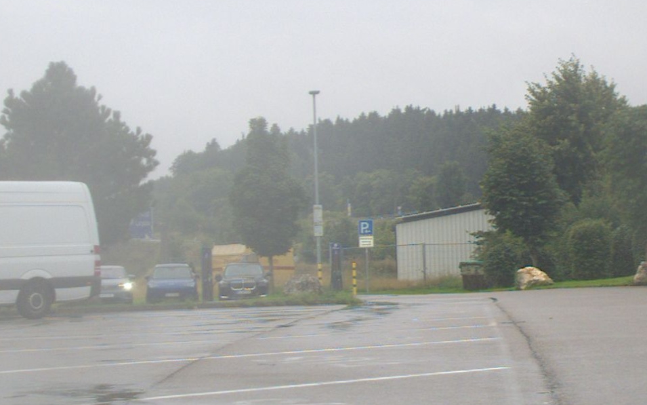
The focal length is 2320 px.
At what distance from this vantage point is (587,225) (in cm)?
7780

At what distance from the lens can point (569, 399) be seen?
57.0 ft

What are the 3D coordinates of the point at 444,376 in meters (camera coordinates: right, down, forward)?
(1.01, 1.43, 19.29)

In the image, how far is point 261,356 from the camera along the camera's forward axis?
22648 mm

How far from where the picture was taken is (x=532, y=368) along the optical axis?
1996cm

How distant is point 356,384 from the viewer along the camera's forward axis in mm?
18817

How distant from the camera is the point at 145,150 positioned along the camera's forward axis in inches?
2052

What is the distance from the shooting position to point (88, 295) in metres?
43.9

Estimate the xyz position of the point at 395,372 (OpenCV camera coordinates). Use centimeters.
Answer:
(63, 146, 2006)

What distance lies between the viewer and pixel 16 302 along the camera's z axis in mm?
42966

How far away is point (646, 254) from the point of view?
77.7 metres

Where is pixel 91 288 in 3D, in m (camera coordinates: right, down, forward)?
(-4.40, 1.62, 43.95)
